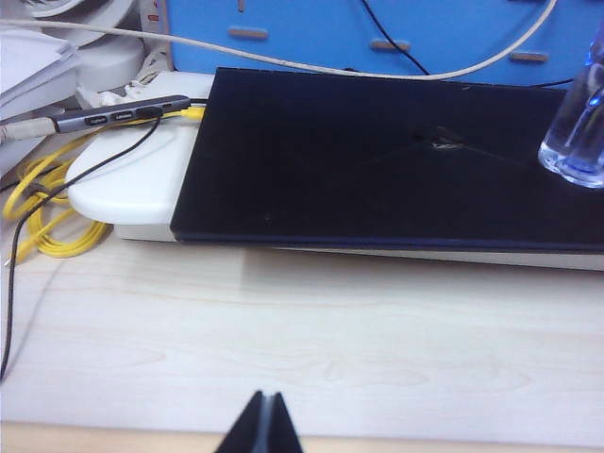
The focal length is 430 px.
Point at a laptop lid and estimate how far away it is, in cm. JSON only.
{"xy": [377, 161], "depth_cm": 29.4}
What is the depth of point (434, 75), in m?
0.462
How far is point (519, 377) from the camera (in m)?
0.253
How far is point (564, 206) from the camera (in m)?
0.269
